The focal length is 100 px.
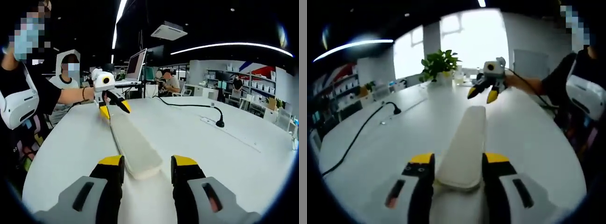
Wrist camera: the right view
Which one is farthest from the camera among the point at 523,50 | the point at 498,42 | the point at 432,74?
the point at 498,42

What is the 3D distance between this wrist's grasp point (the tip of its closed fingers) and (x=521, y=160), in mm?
120

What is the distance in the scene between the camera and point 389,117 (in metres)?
0.331

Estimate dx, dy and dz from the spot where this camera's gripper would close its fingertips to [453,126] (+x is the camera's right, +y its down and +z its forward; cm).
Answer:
(-1.3, -1.0, 13.4)

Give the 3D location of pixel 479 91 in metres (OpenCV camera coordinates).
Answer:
(0.069, -0.069, 0.335)

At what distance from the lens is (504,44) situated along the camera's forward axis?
1.798 metres

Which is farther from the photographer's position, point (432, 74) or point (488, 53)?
point (488, 53)

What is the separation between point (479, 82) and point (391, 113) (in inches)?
15.70

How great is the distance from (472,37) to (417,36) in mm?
1937

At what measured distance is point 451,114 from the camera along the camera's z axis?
32.4cm

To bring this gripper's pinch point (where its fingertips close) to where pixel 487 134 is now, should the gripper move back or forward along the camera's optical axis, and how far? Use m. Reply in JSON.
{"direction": "forward", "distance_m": 0.092}

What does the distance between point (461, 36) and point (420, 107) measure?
8.585 ft

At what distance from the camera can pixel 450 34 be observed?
7.016 ft

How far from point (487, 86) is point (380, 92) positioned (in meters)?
2.848

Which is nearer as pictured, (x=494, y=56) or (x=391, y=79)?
(x=494, y=56)

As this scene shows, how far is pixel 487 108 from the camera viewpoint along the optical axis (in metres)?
0.349

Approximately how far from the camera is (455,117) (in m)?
0.304

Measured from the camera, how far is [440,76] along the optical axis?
2.849 feet

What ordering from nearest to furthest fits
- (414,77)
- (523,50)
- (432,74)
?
(432,74), (523,50), (414,77)

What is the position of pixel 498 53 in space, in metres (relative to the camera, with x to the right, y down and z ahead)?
(0.966, -1.409, 1.965)

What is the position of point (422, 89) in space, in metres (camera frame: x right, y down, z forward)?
(-0.334, -0.199, 0.830)

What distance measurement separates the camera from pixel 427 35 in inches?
91.41

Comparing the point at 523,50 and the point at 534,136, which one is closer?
the point at 534,136

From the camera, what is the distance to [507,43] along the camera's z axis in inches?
69.65

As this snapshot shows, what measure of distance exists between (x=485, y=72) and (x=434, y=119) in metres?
0.251

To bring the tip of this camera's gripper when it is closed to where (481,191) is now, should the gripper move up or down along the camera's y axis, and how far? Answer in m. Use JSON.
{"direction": "down", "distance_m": 0.060}

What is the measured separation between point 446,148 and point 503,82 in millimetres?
280
